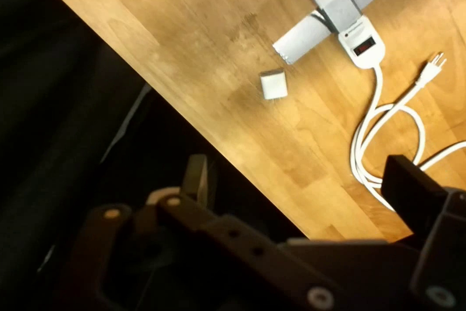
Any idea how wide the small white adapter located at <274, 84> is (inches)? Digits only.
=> 1.6
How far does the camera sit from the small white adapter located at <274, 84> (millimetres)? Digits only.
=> 543
